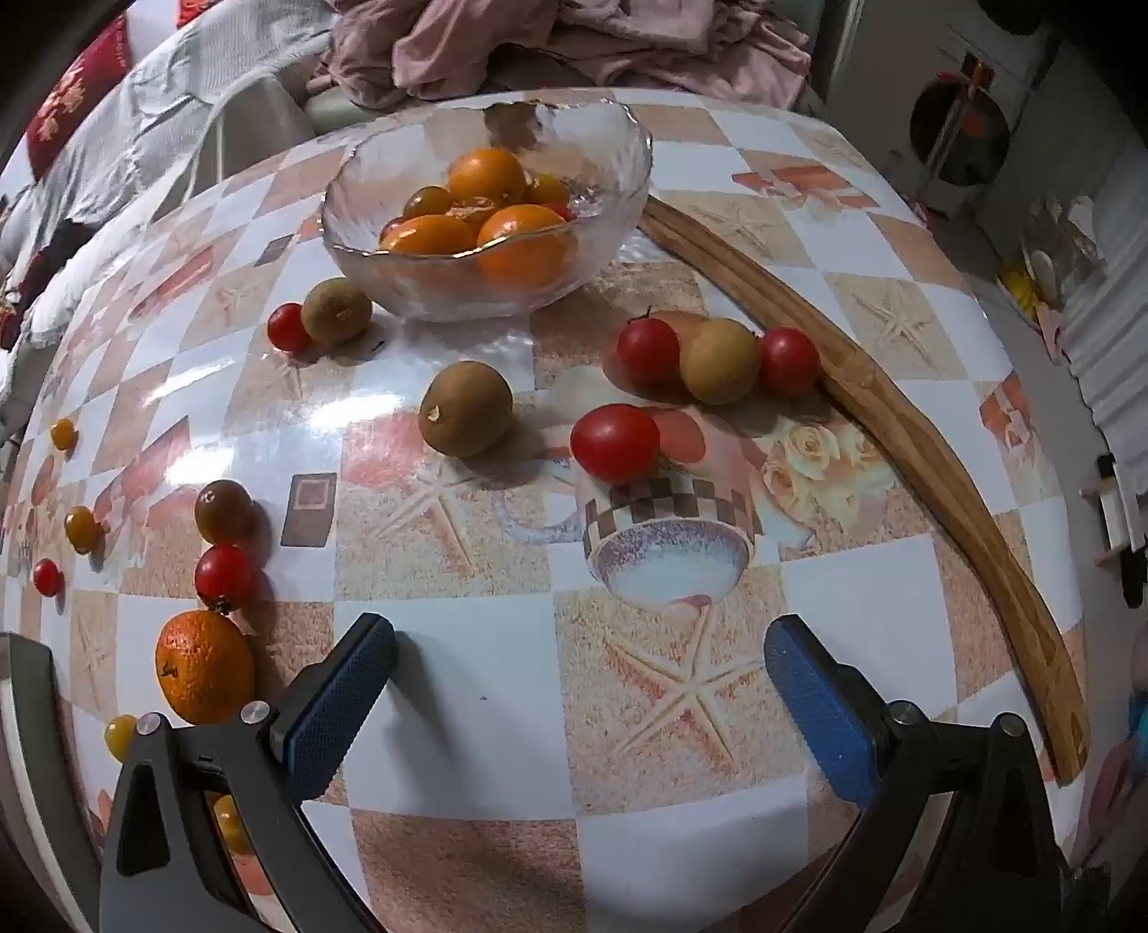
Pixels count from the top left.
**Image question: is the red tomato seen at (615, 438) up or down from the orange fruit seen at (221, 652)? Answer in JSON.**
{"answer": "up"}

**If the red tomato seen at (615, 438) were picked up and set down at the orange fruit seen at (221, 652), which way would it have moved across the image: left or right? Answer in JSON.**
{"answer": "left"}

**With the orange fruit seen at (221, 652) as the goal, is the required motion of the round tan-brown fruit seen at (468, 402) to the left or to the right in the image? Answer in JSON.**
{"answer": "left"}

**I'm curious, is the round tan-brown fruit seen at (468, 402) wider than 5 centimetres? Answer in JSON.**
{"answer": false}

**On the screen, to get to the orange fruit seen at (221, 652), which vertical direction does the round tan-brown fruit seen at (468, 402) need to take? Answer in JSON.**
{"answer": "down"}

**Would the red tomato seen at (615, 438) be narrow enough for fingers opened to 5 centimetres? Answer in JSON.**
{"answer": true}

